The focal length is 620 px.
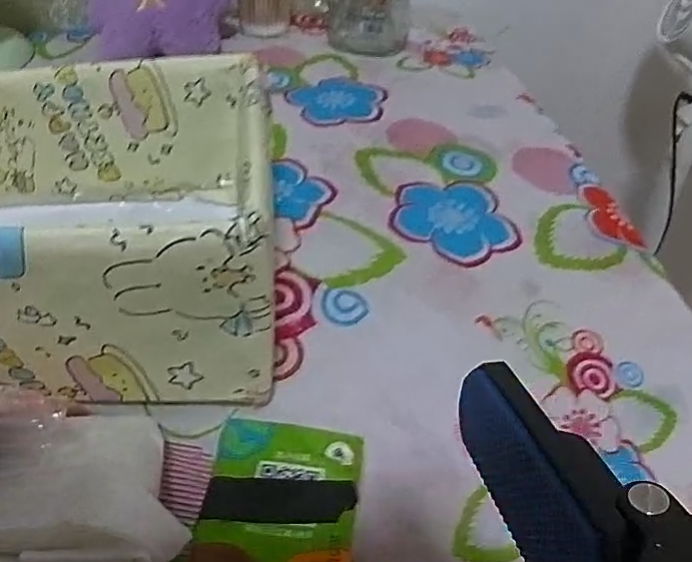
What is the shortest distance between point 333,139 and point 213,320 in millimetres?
248

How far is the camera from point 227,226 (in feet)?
0.64

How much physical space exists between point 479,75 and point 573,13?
0.916ft

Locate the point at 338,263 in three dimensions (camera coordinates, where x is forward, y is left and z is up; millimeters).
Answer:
(334, 4, 9)

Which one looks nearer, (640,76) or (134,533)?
(134,533)

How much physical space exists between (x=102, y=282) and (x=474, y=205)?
0.25 meters

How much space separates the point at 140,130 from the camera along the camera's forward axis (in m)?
0.32

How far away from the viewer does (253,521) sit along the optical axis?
0.20 meters

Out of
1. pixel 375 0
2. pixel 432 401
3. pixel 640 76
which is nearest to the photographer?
pixel 432 401

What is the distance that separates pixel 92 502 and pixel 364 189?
0.879 feet

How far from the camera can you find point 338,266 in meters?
0.33

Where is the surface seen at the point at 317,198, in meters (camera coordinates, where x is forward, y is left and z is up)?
(0.378, 0.017, 0.050)

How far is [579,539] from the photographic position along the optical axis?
0.250 feet

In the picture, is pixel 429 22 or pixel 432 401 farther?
pixel 429 22

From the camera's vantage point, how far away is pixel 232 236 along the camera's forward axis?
196 millimetres

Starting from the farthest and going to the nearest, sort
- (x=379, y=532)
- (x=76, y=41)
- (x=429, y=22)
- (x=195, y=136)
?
1. (x=429, y=22)
2. (x=76, y=41)
3. (x=195, y=136)
4. (x=379, y=532)

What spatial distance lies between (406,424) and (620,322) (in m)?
0.14

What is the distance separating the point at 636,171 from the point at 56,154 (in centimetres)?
84.7

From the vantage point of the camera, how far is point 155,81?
301 millimetres

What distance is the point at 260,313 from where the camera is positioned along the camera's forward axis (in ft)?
0.73

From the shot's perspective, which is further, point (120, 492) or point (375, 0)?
point (375, 0)

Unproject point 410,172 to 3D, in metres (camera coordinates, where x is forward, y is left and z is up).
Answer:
(0.405, -0.043, 0.070)

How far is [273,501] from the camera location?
20.2 centimetres
